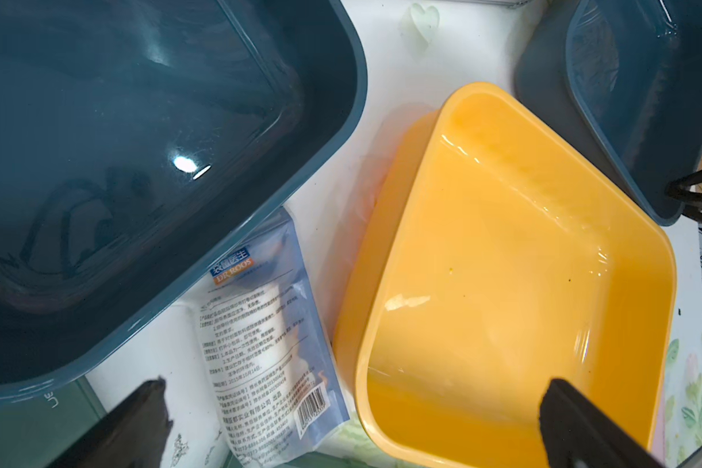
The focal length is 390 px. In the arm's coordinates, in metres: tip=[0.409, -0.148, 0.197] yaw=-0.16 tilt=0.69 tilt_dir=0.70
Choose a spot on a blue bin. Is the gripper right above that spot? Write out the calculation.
Blue bin: pixel (92, 69)
Going straight down, the gripper lands at: (234, 280)
Offset right in the picture ≈ -0.077 m
Offset up in the picture ≈ 0.118 m
Picture right, in the arm's axes = (cos(yaw), sin(yaw)) = (cos(-0.16), sin(-0.16)) = (0.987, -0.159)
Picture up, in the arm's axes = (-sin(yaw), cos(yaw)) = (0.159, 0.987)
Move = offset right * picture right + offset up * picture up = -0.077 * (0.987, -0.159) + 0.118 * (0.159, 0.987) = (-0.057, 0.129) m
Goal = tip + move = (0.409, -0.148) + (-0.057, 0.129) = (0.352, -0.019) m
Distance to move = sqrt((-0.057)^2 + 0.129^2) = 0.141 m
Lined up (within 0.02 m)? 0.141 >= 0.02, so no
